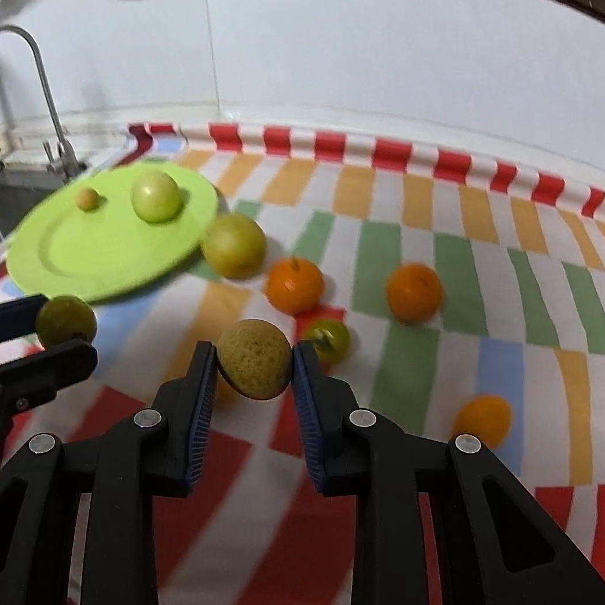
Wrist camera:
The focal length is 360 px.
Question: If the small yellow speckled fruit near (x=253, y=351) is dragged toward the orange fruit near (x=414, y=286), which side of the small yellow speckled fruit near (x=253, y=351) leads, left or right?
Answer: right

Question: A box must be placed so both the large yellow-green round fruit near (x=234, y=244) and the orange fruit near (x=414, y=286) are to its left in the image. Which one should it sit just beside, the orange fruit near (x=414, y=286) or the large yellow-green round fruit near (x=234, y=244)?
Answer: the orange fruit

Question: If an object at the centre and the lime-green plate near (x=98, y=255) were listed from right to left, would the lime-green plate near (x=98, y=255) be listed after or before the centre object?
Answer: after

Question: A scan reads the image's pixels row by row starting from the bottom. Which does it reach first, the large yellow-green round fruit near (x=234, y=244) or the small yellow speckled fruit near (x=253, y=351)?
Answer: the small yellow speckled fruit

